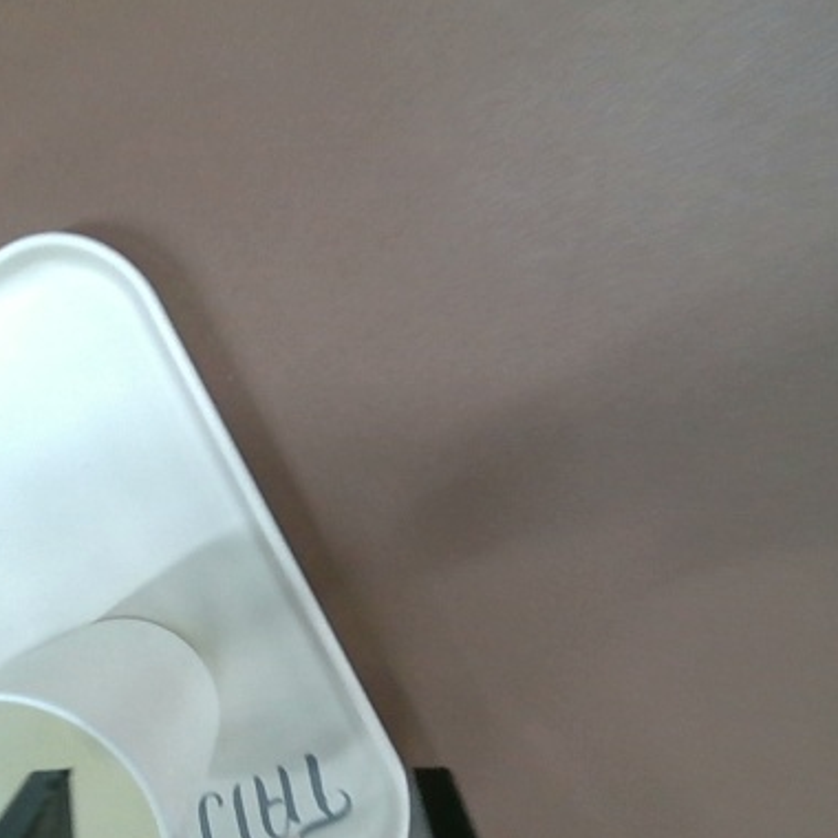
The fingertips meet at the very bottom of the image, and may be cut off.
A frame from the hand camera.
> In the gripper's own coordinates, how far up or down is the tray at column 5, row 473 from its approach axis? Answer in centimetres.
It's 5.4 centimetres up.
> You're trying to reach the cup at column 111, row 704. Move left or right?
Should be left.
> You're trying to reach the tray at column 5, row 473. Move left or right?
Should be left.
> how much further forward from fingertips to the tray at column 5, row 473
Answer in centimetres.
The tray at column 5, row 473 is 10.6 centimetres ahead.
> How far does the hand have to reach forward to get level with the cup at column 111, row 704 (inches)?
Estimated 1.4 inches.
